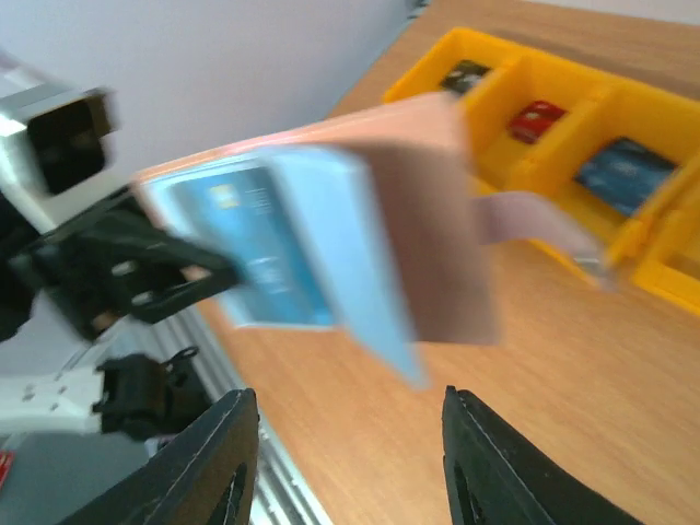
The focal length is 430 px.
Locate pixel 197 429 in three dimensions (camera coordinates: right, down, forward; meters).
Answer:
(-0.025, 0.028, 0.071)

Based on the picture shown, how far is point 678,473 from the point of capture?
340 mm

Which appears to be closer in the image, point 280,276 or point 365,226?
point 365,226

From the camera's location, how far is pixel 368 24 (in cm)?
79.6

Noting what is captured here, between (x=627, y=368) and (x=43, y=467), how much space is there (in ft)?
2.766

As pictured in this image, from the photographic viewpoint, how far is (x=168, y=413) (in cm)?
51.9

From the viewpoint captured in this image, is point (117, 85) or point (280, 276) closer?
point (280, 276)

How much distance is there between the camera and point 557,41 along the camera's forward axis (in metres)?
0.587

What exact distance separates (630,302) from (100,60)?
0.704m

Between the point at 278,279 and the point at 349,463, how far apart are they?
341 millimetres

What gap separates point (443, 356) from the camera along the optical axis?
0.472 m

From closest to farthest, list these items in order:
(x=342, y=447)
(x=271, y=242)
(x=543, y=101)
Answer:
(x=271, y=242)
(x=342, y=447)
(x=543, y=101)

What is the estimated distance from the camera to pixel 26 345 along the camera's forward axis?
0.724 m

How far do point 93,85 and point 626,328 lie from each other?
71.0 cm

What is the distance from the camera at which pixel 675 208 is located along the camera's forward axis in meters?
0.359

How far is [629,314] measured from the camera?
40.5cm

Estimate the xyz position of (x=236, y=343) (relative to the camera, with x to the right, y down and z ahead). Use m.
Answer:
(-0.159, 0.122, 0.619)

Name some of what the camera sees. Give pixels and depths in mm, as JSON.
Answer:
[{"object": "darker blue card", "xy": [260, 249], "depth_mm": 197}]
